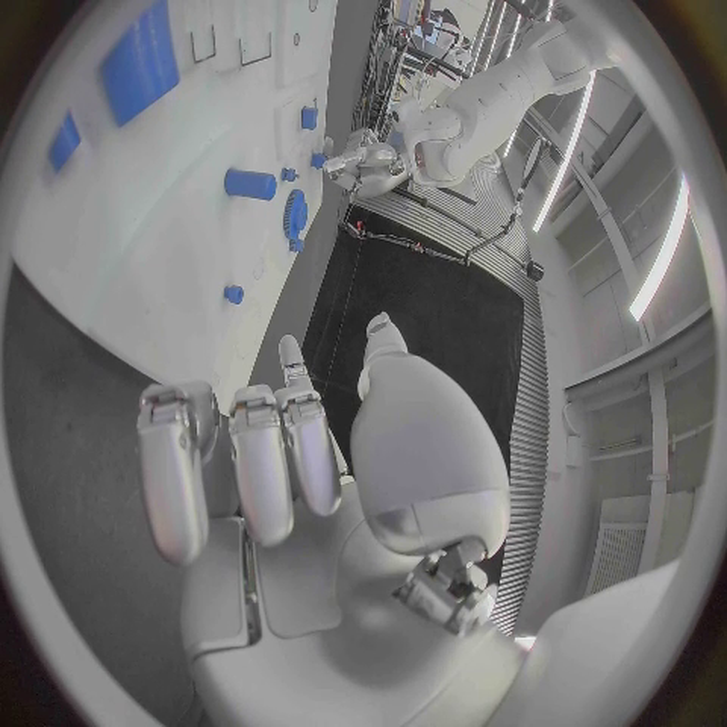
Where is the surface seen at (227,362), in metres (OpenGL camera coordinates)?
(-0.145, 0.001, -0.202)

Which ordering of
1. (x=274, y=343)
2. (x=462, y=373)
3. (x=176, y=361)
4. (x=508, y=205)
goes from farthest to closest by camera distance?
(x=508, y=205)
(x=462, y=373)
(x=274, y=343)
(x=176, y=361)

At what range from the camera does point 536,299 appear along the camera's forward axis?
1.301m

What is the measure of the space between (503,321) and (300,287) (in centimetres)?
124.4

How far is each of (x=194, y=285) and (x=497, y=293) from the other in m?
1.473

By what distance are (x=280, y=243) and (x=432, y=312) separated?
3.039 feet

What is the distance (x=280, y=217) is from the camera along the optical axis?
23.8 cm

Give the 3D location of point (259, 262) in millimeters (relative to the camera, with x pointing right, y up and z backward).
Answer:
(-118, 97, -218)

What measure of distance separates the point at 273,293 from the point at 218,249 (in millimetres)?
162

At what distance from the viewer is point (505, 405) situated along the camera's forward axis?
101.3 centimetres

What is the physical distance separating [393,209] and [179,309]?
1208 mm

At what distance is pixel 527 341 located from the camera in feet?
3.901

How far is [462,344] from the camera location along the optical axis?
102.7 cm

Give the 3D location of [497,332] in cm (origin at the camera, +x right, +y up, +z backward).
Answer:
(85.5, 15.3, -107.3)

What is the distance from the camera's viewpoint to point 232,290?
149mm

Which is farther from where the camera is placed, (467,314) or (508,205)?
(508,205)

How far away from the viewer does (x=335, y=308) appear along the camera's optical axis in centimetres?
98.1

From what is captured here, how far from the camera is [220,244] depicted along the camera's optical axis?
128mm

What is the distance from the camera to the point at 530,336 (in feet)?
3.959

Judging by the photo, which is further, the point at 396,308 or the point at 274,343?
the point at 396,308

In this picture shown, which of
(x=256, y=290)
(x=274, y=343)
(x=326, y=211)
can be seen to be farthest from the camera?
(x=326, y=211)

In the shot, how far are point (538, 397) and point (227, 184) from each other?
1776mm
